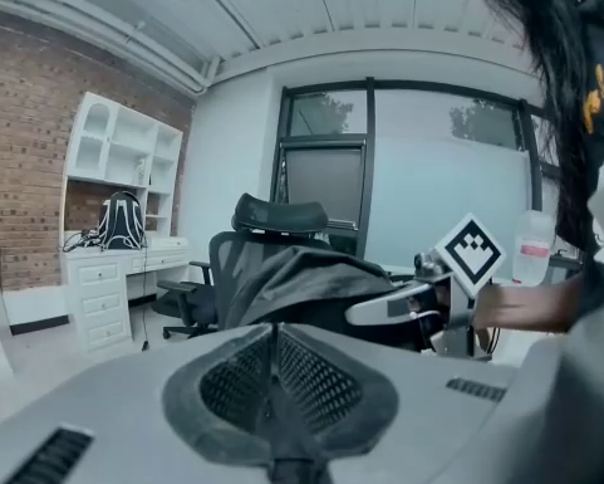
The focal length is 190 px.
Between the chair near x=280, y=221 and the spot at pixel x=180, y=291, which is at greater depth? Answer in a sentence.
I think the spot at pixel x=180, y=291.
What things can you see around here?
I can see a white desk with shelves, a backpack, a dark office chair, large windows, a brick wall and a black-and-white marker.
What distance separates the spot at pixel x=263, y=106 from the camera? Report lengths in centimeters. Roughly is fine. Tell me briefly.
Depth: 156 centimeters.
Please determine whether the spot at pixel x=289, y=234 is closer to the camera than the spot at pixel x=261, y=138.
yep
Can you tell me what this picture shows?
It shows a wide-angle view of an office-like room with a dark mesh chair in the middle, a white desk unit against a brick wall, big windows, and part of a person at the right edge.
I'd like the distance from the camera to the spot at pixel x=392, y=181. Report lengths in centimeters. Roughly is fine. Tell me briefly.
Roughly 157 centimeters.
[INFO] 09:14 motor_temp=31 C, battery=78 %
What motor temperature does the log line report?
31 C
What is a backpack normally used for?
It is used for carrying belongings on your back.
